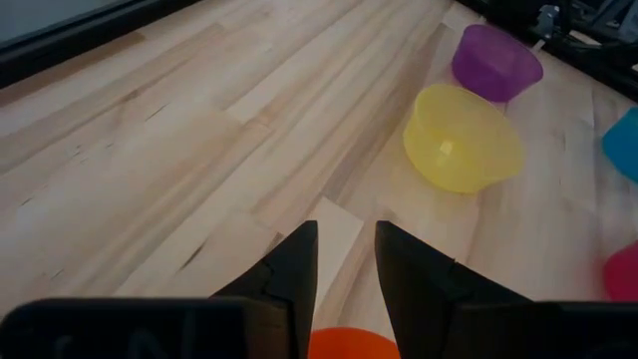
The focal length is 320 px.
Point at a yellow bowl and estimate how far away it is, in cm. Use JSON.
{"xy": [462, 143], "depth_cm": 36.2}
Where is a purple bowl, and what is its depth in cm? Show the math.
Position in the image: (496, 68)
Opposite edges: (458, 47), (533, 84)
Size in the image = √((533 − 458)² + (84 − 47)²) = 84 px
Physical size ≈ 10.8 cm
Depth = focal length × physical size / size in the image = 320 × 10.8 / 84 = 41.1 cm
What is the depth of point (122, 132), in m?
0.257
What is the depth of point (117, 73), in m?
0.286
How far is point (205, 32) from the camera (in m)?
0.350
